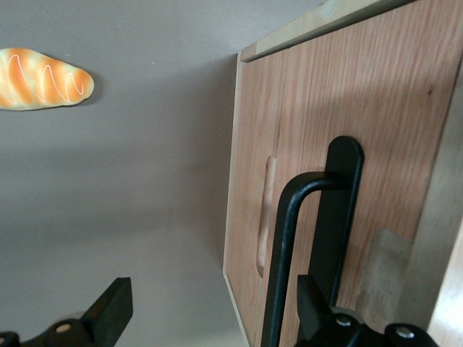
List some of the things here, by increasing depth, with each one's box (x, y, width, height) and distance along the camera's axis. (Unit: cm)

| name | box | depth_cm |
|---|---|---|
| wooden cabinet | [224, 0, 239, 347] | 12.3 |
| orange bread loaf | [0, 48, 94, 62] | 29.6 |

